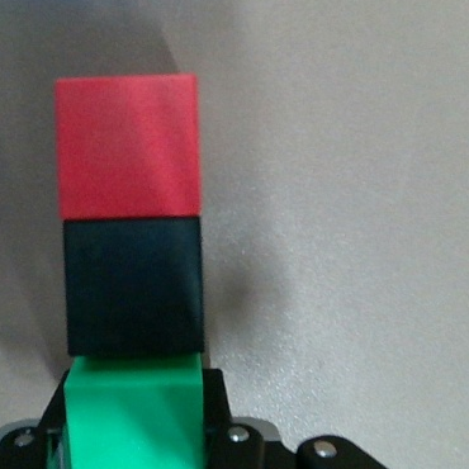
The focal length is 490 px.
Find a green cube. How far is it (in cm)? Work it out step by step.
Location: (134, 437)
Endpoints: (67, 430), (203, 427)
Size in the image = sqrt((203 - 67)^2 + (430 - 427)^2) = 136 px
Physical size ≈ 3.3 cm
Depth = focal length * physical size / size in the image = 490 * 3.3 / 136 = 11.9 cm
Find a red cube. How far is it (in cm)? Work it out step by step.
Location: (127, 147)
Endpoints: (125, 77), (130, 218)
Size in the image = sqrt((130 - 125)^2 + (218 - 77)^2) = 141 px
Physical size ≈ 3.4 cm
Depth = focal length * physical size / size in the image = 490 * 3.4 / 141 = 11.8 cm
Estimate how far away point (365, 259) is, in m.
0.162
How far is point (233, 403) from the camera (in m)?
0.167
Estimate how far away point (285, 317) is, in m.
0.164
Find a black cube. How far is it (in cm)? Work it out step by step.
Location: (134, 285)
Endpoints: (132, 220), (136, 358)
Size in the image = sqrt((136 - 132)^2 + (358 - 220)^2) = 138 px
Physical size ≈ 3.6 cm
Depth = focal length * physical size / size in the image = 490 * 3.6 / 138 = 12.8 cm
